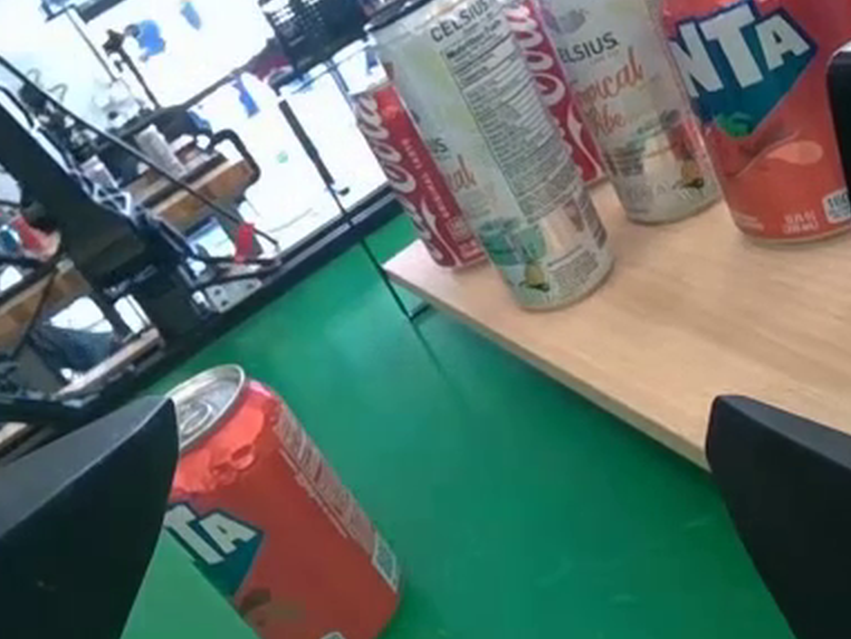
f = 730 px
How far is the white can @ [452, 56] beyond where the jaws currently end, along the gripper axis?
Approximately 8.6 inches.
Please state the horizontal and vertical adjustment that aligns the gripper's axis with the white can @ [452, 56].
0.6 inches right / 2.0 inches up.
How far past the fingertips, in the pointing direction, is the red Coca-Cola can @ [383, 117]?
12.4 inches forward.
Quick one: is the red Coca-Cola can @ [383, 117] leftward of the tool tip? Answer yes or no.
yes
